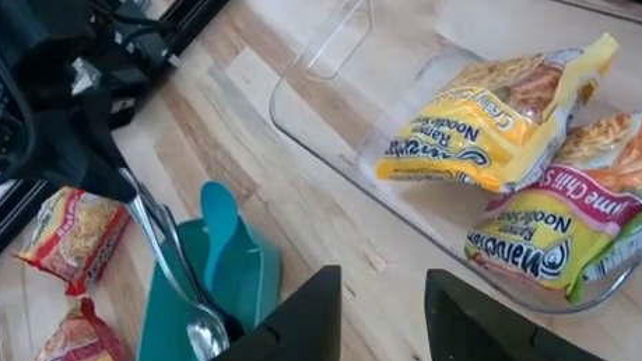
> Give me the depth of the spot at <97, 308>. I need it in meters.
It's roughly 0.52 m from the lens.
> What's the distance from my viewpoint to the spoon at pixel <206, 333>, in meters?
Looks like 0.39 m.
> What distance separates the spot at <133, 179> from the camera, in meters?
Depth: 0.34 m.
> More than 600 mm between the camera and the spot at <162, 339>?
no
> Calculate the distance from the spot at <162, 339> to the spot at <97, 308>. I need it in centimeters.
Approximately 18 cm.
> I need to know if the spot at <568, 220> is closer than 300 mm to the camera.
yes
